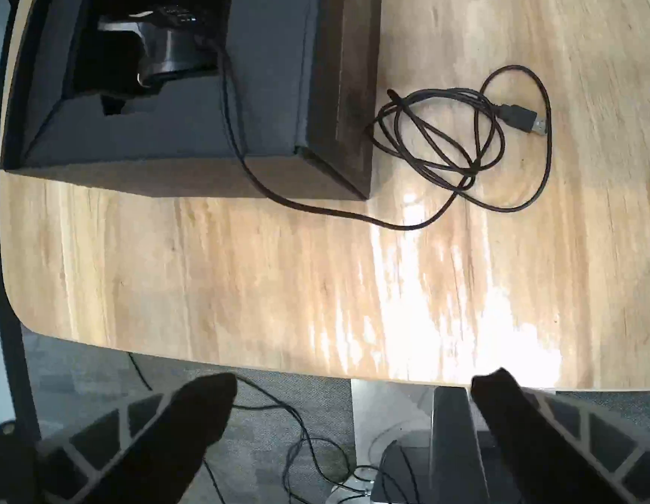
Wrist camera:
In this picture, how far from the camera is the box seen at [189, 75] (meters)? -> 0.190 meters.
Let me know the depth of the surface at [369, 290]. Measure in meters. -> 0.305 meters.
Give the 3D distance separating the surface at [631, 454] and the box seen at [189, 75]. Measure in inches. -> 9.0 inches.
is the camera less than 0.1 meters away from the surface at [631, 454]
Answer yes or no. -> Yes.
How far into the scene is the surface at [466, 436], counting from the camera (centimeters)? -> 64.1 centimeters.
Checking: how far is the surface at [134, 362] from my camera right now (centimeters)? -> 131.3 centimeters.
